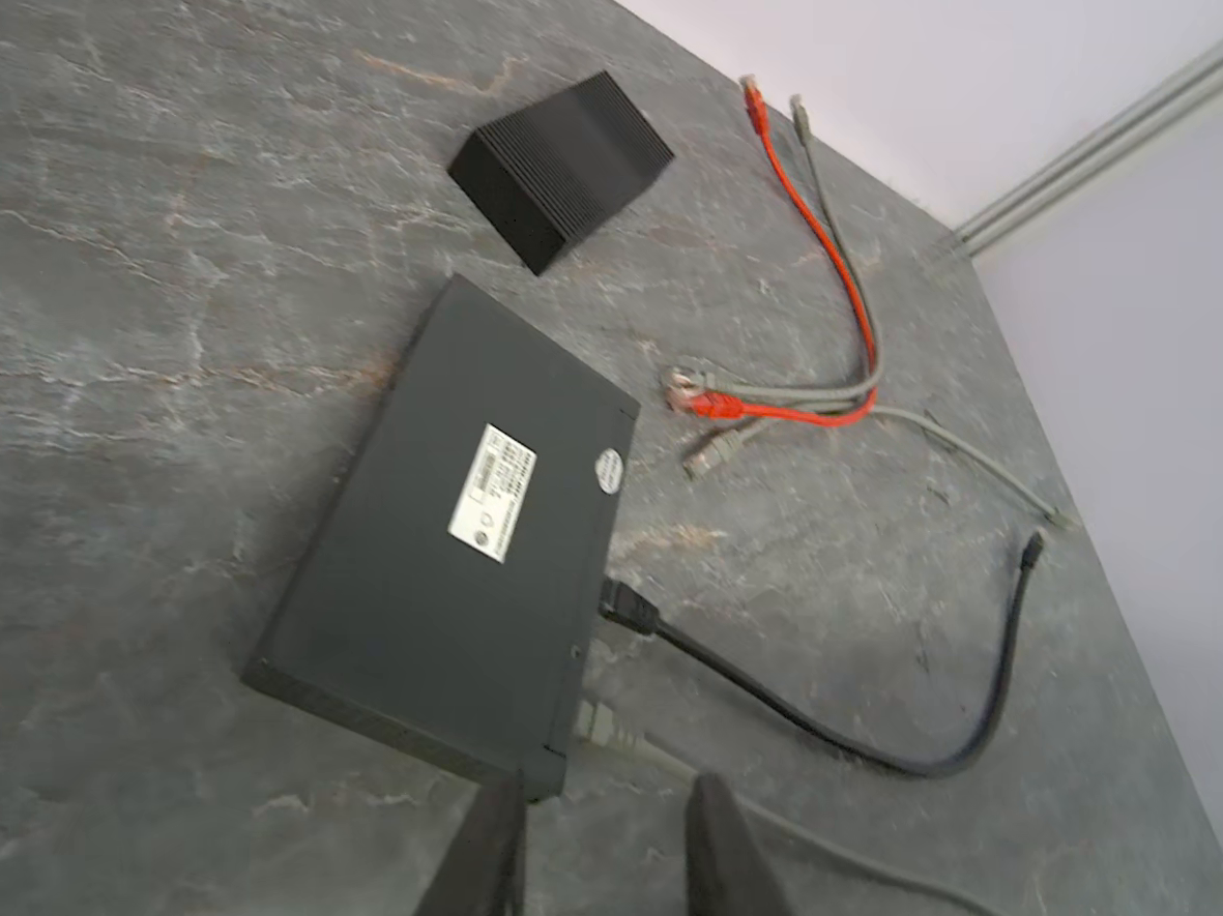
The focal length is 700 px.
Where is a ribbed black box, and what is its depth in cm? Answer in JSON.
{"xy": [551, 167], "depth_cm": 35.0}
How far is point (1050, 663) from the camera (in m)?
0.505
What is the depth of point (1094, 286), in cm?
75.8
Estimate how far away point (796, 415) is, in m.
0.409
